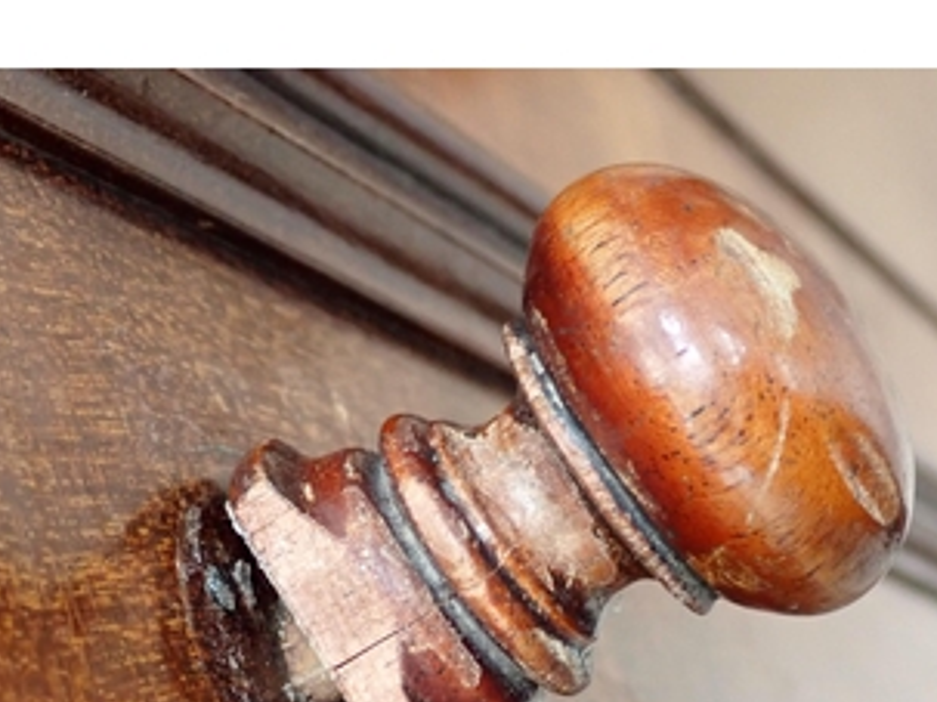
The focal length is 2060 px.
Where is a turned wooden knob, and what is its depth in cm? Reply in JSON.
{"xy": [589, 483], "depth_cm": 18.3}
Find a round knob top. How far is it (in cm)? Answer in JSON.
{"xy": [722, 388], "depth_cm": 17.6}
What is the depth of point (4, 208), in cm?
19.3
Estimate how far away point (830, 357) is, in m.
0.180
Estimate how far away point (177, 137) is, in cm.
20.8
